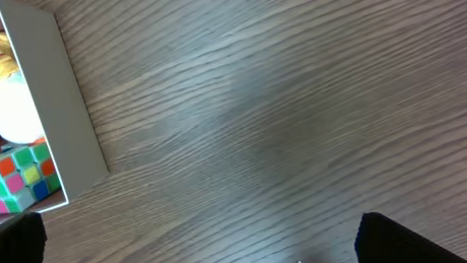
end effector to the multicoloured puzzle cube axial (m)	0.19
the multicoloured puzzle cube lateral position vs fingertips (m; use signs: + is right)	-0.18
